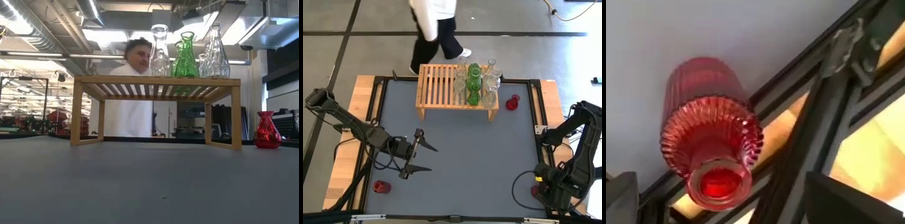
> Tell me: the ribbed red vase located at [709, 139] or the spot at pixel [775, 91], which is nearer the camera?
ribbed red vase located at [709, 139]
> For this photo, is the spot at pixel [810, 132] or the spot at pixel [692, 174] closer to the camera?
spot at pixel [692, 174]
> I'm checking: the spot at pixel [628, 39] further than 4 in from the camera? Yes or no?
yes
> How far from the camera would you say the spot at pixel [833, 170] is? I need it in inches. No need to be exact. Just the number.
12
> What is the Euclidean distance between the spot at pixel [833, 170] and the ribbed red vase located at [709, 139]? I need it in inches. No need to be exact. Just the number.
7
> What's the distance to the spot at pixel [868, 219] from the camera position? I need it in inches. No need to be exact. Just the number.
3
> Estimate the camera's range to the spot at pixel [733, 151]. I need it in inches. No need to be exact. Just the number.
6
